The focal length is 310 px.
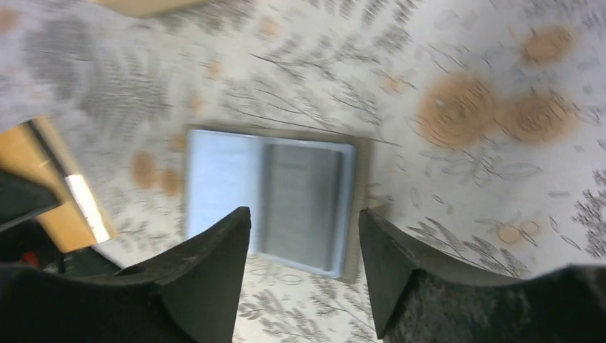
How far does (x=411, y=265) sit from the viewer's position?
78mm

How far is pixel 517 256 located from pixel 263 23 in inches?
9.32

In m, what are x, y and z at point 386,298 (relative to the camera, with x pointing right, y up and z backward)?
(0.026, -0.039, -0.098)

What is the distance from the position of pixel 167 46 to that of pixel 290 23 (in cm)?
13.2

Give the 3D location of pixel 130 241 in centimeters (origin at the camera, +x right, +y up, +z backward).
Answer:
(-18.9, -7.1, -33.0)

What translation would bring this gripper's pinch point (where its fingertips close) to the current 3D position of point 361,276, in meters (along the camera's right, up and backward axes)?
(0.040, -0.053, -0.069)

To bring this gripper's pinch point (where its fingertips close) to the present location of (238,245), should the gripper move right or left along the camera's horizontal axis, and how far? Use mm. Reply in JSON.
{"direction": "left", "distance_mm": 26}

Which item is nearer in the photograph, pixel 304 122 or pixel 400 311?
pixel 400 311

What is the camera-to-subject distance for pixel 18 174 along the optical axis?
0.641 feet

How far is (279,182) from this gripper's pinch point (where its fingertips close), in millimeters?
83

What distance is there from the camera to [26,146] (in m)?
0.185

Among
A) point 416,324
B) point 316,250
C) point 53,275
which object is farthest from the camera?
point 316,250

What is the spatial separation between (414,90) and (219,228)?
0.494 feet

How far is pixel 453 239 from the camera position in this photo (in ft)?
0.628

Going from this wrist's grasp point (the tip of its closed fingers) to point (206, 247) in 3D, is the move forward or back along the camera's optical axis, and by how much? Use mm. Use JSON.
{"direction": "back", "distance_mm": 57}

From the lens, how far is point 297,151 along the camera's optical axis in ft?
0.749

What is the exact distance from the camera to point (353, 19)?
210mm

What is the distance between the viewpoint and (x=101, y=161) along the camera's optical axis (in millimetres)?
344

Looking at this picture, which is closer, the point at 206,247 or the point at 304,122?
the point at 206,247

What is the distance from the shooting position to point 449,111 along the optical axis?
0.188 metres

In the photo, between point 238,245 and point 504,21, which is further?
point 504,21

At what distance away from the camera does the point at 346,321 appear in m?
0.225

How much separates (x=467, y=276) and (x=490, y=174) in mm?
140

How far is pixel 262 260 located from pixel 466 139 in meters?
0.176

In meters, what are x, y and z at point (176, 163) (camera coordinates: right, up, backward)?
(-0.123, 0.011, -0.293)

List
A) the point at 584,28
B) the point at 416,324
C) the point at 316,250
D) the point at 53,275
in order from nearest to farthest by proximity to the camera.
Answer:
the point at 53,275
the point at 416,324
the point at 584,28
the point at 316,250

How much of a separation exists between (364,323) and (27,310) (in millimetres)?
219
